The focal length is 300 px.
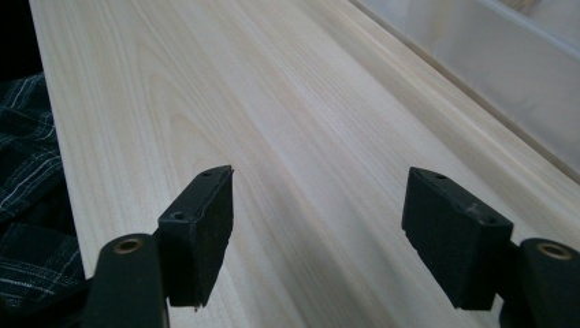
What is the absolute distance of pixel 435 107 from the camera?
0.509 feet

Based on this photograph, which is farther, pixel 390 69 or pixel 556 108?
pixel 390 69

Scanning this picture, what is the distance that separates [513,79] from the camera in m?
0.125

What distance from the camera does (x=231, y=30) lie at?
0.210 m

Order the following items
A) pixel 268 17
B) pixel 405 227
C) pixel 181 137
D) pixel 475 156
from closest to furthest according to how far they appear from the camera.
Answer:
pixel 405 227 → pixel 475 156 → pixel 181 137 → pixel 268 17

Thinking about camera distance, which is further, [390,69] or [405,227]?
[390,69]

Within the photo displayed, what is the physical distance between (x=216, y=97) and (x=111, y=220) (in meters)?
0.089

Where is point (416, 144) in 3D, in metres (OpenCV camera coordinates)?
(0.063, -0.010, 0.147)

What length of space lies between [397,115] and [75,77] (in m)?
0.221

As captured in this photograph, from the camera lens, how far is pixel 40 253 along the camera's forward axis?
7.33 inches

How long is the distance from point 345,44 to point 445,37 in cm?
6.0

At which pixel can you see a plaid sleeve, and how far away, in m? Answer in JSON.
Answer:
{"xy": [26, 205], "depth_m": 0.191}

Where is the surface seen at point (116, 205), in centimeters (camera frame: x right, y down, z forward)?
(-9.1, 2.2, 15.5)

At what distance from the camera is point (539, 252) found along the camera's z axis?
0.198ft

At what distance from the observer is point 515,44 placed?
0.114 m

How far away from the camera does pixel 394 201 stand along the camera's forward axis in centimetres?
13.5

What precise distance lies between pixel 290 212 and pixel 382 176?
47mm

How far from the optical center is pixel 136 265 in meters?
0.058
